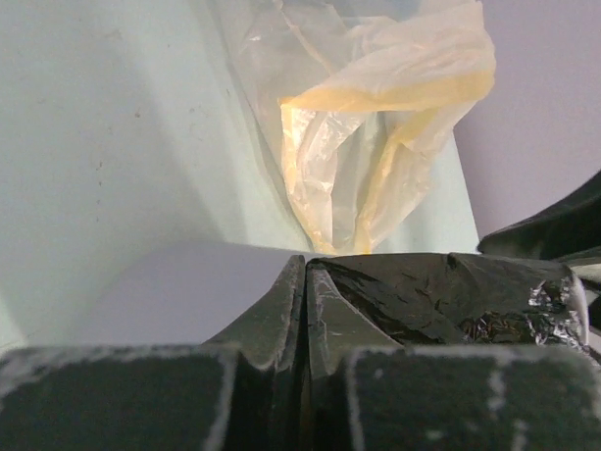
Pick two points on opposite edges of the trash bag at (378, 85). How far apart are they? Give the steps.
True size ≈ 24.7 cm
Edge pixels: (260, 128), (492, 44)
Size in pixels = sqrt((492 - 260)^2 + (128 - 44)^2) = 247 px
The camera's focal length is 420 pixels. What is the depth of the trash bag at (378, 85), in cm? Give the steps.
Depth = focal length * true size / size in pixels = 420 * 24.7 / 247 = 42.0 cm
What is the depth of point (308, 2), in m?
0.444
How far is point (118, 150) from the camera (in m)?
0.357
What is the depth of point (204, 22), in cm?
42.8
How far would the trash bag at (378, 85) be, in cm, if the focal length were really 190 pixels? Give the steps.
Depth = focal length * true size / size in pixels = 190 * 24.7 / 247 = 19.0 cm
